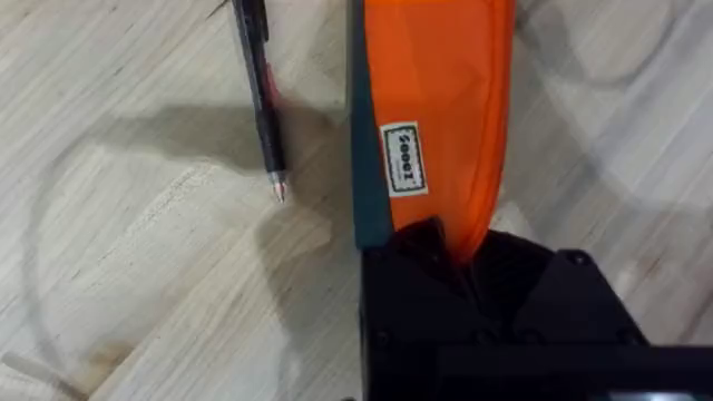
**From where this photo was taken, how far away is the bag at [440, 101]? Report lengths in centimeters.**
17.9cm

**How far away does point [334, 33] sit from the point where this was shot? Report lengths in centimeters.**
23.9cm

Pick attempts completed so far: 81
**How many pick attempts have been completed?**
81 pick attempts

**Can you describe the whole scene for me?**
A black gripper reaches in from the bottom of the view and is at the end of an orange pouch with a small white label and a dark teal side. To the left, a black pen lies with its tip pointing toward the bottom of the view. Shadows fall across the light wood-look surface.

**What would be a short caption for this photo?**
Gripper at a pouch beside a pen

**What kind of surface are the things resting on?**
They are on a pale surface with a wood-grain look.

